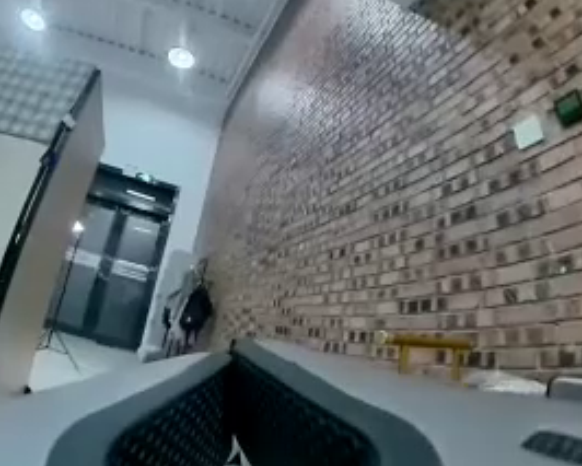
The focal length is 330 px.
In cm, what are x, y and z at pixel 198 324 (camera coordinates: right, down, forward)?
(-96.4, 100.3, 341.8)

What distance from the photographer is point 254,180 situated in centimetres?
360.2

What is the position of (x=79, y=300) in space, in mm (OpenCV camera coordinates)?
(-3602, 1296, 5025)

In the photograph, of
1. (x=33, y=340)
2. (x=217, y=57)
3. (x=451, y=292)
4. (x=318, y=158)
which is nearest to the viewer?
(x=451, y=292)

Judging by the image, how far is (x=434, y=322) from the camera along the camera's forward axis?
46.70 inches

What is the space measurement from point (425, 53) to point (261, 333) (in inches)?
82.15

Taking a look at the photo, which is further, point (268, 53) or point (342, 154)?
point (268, 53)

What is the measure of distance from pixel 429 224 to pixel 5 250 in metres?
1.707

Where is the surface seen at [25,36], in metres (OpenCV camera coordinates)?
(-5.824, -4.307, 5.021)

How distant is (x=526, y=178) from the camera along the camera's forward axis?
97.1 centimetres

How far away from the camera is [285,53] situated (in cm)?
376.7

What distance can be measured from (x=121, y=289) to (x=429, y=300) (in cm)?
552.4

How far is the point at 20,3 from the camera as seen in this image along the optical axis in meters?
4.265

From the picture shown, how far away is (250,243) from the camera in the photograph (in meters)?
3.187

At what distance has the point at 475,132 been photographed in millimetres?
1181

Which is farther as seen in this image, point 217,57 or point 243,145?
point 217,57

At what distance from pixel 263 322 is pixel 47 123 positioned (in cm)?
193.0

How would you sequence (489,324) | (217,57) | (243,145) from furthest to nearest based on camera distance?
(217,57) > (243,145) > (489,324)

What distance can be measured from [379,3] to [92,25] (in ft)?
20.316

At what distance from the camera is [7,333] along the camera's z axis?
111.0 cm

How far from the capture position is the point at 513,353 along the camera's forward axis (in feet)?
2.938

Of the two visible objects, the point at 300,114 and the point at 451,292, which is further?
the point at 300,114

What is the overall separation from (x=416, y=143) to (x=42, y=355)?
3.709 m
